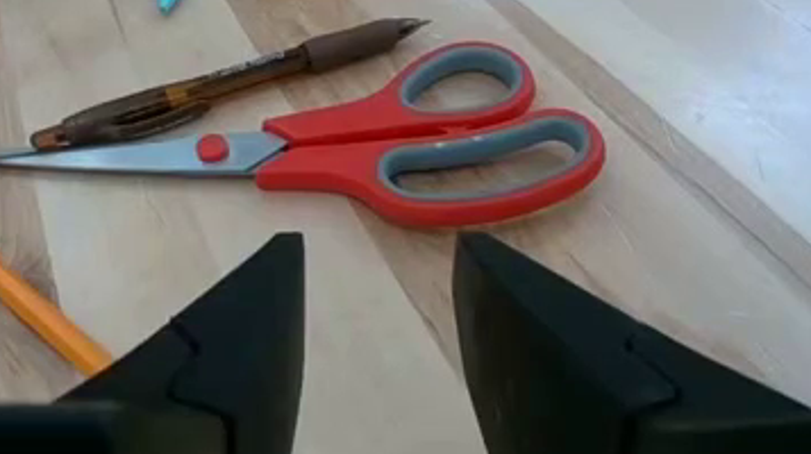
When the wrist drifts left in the image from above the scissors at pixel (339, 148), is it going away from or toward the pencil at pixel (62, 334)?
1. away from
2. toward
Answer: 2
If a hand at the photo's centre reaches for the pencil at pixel (62, 334), does it go left or right?
1. left
2. right
Answer: 1
